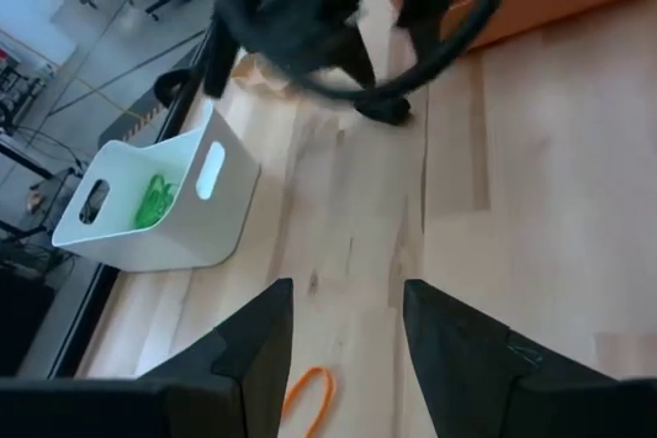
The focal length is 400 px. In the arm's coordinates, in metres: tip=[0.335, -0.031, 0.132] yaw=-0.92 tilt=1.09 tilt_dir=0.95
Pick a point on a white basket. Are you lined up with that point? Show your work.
White basket: at (204, 161)
Where the gripper would land, going straight down: (468, 409)
Offset right in the image ≈ -0.160 m
Offset up in the image ≈ 0.205 m
Image right, in the arm's axes = (cos(yaw), sin(yaw)) = (cos(-0.92), sin(-0.92)) = (0.606, -0.796)
Image up, in the arm's axes = (-sin(yaw), cos(yaw)) = (0.796, 0.606)
Move = offset right × image right + offset up × image up = -0.160 × (0.606, -0.796) + 0.205 × (0.796, 0.606) = (0.066, 0.252) m
New position = tip + move = (0.335, -0.031) + (0.066, 0.252) = (0.401, 0.221) m
Distance to move = √(0.066² + 0.252²) = 0.260 m
Lined up (within 0.02 m)? 0.260 ≥ 0.02, so no
